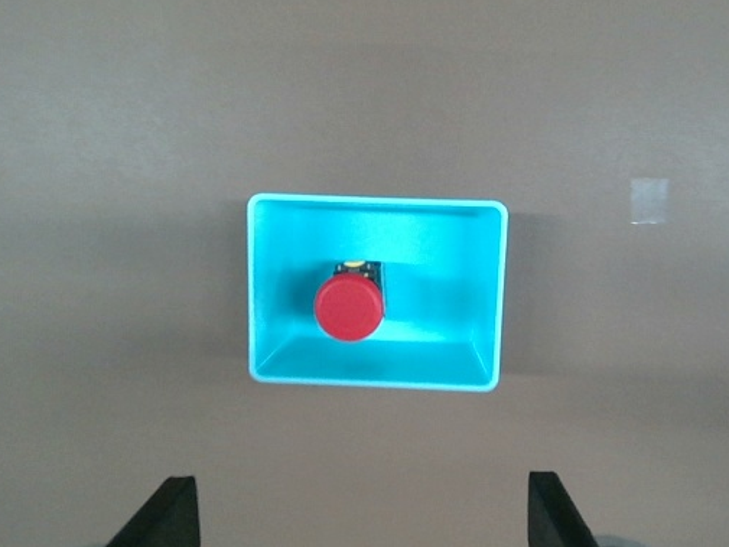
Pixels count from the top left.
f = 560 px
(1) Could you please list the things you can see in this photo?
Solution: Cyan bin, red push button, translucent patch, black gripper fingers
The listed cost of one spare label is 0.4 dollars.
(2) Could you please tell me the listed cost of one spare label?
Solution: 0.4 dollars
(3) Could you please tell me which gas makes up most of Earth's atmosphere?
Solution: Nitrogen
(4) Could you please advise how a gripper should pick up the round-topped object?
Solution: Grip its sides gently, without pressing the top
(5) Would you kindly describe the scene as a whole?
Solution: A bright cyan rectangular bin sits on a plain grey-brown surface, with a red round-topped push button inside it. A small translucent patch lies on the surface to the right. Two dark gripper fingers are visible at the bottom edge.
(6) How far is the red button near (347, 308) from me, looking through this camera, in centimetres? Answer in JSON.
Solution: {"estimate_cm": 31.0}
